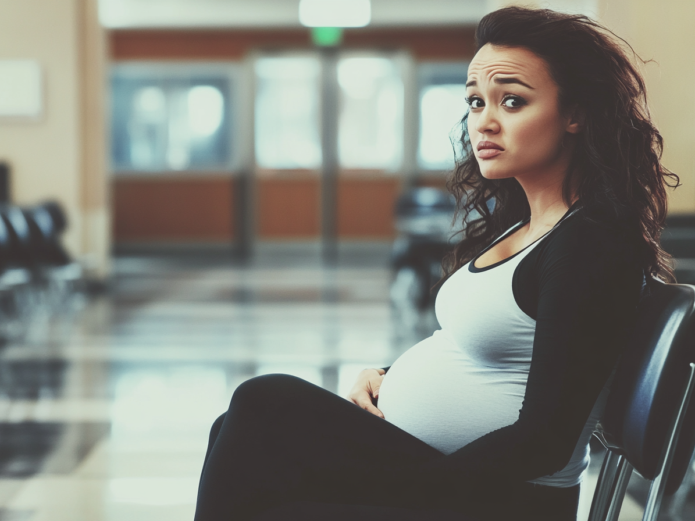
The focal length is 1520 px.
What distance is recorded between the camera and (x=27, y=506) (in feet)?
15.1

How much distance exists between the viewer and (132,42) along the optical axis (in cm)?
2246

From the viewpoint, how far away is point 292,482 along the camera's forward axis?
7.31 feet

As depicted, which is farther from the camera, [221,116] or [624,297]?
[221,116]

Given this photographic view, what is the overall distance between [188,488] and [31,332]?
19.4 feet

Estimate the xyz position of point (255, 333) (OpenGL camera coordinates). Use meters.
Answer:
(-0.64, -0.51, -10.52)

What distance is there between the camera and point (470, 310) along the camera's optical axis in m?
2.22

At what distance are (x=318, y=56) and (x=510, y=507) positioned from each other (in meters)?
20.7

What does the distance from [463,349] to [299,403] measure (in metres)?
0.26

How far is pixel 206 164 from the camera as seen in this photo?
2295cm

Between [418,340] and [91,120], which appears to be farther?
[91,120]

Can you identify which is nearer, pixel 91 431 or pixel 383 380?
pixel 383 380

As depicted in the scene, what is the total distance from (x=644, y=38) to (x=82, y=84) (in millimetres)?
7628

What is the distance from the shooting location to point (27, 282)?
11.4m

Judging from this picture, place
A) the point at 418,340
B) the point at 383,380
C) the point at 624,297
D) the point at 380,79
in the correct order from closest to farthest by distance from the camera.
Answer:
the point at 624,297
the point at 383,380
the point at 418,340
the point at 380,79

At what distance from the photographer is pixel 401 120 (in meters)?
22.6

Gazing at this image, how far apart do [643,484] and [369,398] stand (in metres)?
2.41

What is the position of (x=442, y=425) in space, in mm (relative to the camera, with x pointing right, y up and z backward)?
(147, -254, -2340)

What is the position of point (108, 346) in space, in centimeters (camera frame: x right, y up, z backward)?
(-152, -55, -965)

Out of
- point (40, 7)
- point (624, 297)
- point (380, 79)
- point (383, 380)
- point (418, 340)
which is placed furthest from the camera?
point (380, 79)

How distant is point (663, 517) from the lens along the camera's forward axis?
440cm

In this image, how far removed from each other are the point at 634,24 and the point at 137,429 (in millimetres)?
3711

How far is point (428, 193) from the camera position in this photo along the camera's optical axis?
15587 millimetres
